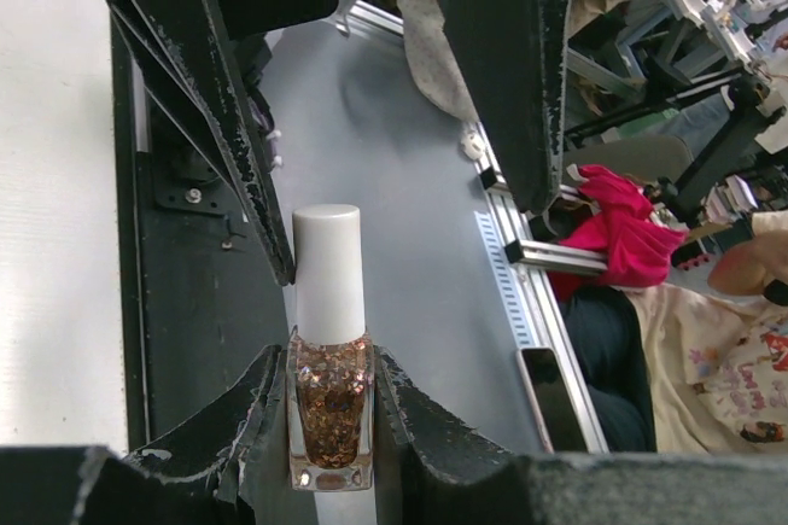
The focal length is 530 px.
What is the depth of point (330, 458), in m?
0.127
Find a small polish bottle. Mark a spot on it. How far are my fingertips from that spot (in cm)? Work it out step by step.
Where the fingertips would meet: pixel (333, 360), depth ≈ 14.9 cm
Small polish bottle: pixel (330, 373), depth ≈ 12.1 cm
Ahead = object depth − fingertip depth = 12.1 − 14.9 = -2.8 cm
Right of the fingertips ≈ 0.0 cm
Down from the fingertips ≈ 0.0 cm
Straight-line distance = √(ahead² + right² + down²) = √((-2.8)² + 0.0² + 0.0²) = 2.8 cm
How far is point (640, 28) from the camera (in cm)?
327.9
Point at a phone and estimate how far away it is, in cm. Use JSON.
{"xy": [536, 359], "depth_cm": 67.5}
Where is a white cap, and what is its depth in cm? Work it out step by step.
Pixel: (326, 223)
Edge pixels: (295, 276), (361, 273)
Size in the image = √((361 − 295)² + (276 − 273)²) = 66 px
Real size ≈ 1.5 cm
Depth = focal length × real size ÷ size in the image = 530 × 1.5 ÷ 66 = 12.0 cm
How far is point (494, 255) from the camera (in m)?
0.730
